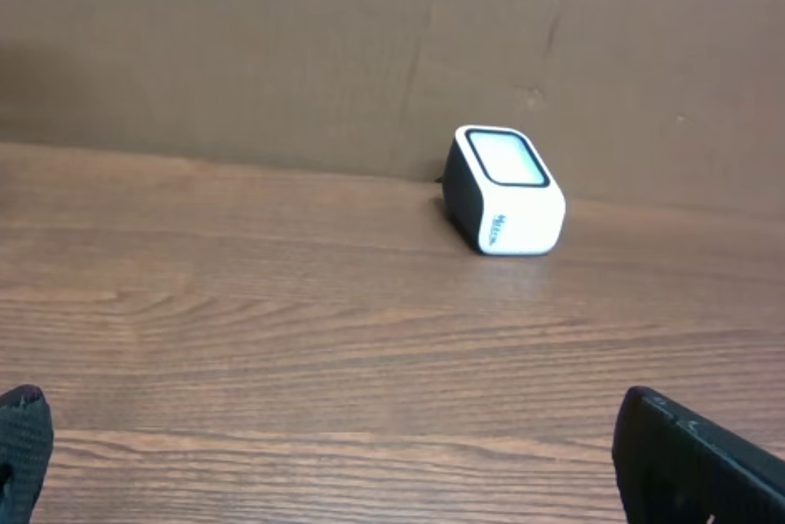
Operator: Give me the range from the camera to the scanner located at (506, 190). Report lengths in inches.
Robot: about 20in
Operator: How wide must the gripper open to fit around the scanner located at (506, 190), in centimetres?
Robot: about 12cm
